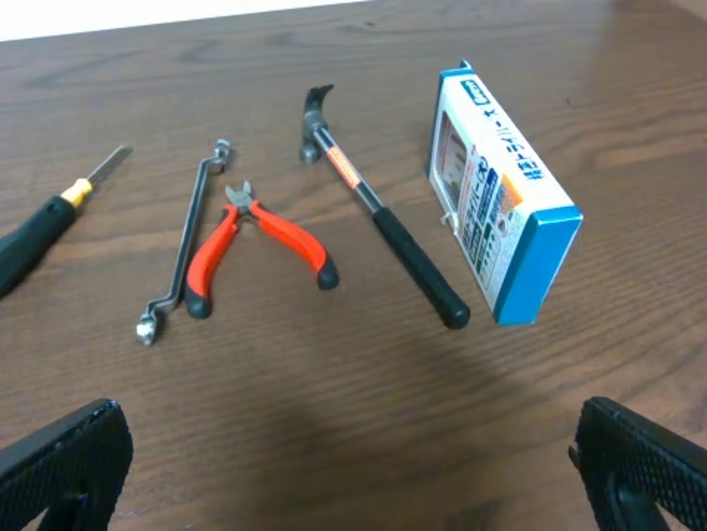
Query: Give me the fingertip distance to the blue-and-white box near (503, 193).
Result: Approximately 16.3 cm
